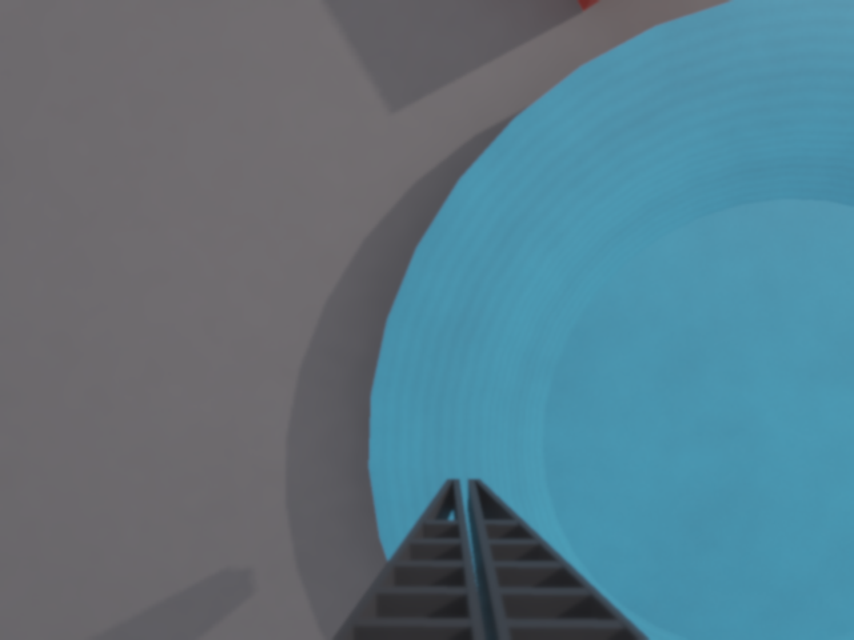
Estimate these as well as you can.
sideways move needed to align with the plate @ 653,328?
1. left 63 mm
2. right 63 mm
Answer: 2
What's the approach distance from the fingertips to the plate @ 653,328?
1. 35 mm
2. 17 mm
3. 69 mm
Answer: 1
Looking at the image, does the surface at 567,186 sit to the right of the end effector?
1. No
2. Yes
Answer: 2
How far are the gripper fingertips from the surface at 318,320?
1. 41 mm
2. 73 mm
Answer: 2
